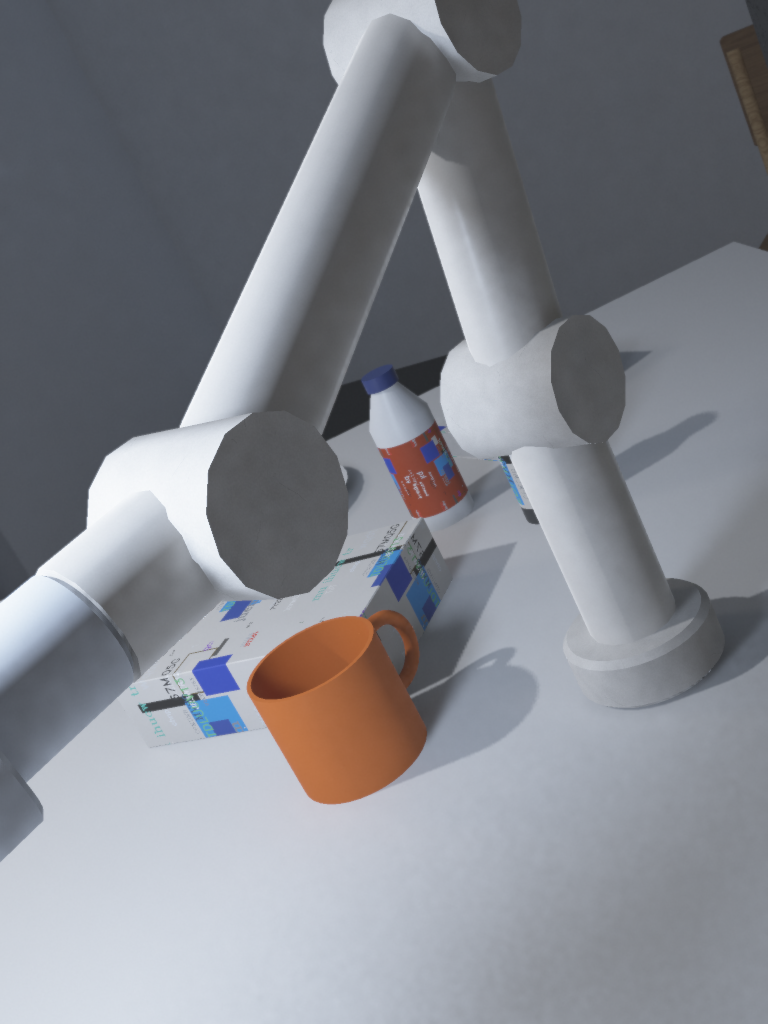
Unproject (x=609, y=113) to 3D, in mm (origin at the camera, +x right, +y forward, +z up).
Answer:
(711, 3860, 1256)

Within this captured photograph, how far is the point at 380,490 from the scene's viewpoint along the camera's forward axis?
4.084 feet

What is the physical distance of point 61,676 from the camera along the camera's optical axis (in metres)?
0.414

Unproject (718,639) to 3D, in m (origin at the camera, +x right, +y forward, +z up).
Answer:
(0.197, 0.723, -0.075)

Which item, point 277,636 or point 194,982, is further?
point 277,636

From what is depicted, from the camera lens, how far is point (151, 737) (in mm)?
952

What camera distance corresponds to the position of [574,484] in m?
0.680

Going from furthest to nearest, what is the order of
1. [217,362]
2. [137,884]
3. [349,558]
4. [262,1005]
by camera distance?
[349,558] → [137,884] → [262,1005] → [217,362]

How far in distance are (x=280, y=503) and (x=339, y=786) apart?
35.3 cm

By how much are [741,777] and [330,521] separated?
0.942ft

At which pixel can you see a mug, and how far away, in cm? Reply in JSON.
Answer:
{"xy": [345, 713], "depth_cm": 74.5}

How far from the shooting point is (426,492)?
42.19 inches

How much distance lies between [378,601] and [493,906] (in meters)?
0.295

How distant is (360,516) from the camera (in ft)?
3.951

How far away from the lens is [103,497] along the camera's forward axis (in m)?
0.479

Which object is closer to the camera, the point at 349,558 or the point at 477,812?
the point at 477,812

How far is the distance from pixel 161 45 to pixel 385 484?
3696 mm

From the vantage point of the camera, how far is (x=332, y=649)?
32.42 inches
